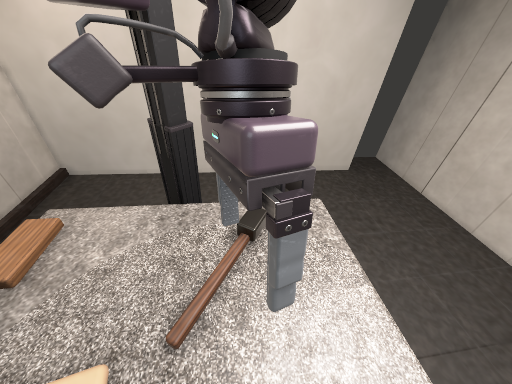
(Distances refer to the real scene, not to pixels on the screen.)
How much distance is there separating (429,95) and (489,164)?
2.909 ft

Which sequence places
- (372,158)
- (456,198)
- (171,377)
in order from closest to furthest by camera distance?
(171,377)
(456,198)
(372,158)

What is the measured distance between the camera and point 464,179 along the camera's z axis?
1.820m

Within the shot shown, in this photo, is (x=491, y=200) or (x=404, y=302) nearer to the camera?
(x=404, y=302)

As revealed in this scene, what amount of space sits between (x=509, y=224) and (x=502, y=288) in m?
0.491

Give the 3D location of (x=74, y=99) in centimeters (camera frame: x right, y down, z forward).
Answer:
(-146.5, -74.6, 168.0)

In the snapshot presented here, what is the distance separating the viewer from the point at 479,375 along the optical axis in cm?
100.5

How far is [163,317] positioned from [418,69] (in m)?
3.040

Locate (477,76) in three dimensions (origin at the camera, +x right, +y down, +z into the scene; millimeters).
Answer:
(1813, -945, 1704)

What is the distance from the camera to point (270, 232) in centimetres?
11.8

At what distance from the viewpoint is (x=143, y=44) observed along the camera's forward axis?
0.683 m

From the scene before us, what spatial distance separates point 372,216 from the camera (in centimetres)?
187.5

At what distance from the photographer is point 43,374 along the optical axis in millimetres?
362

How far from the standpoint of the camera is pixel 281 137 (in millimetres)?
108

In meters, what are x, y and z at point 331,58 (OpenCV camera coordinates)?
(0.640, -1.132, 1.766)

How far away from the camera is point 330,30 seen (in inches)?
64.76

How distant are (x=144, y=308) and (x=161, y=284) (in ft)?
0.191

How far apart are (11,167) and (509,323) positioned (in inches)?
135.23

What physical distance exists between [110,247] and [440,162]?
2.656 meters

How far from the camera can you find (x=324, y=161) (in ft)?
7.874

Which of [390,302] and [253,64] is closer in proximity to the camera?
[253,64]

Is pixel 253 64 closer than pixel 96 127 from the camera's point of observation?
Yes

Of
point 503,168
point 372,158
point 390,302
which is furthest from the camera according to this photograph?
point 372,158
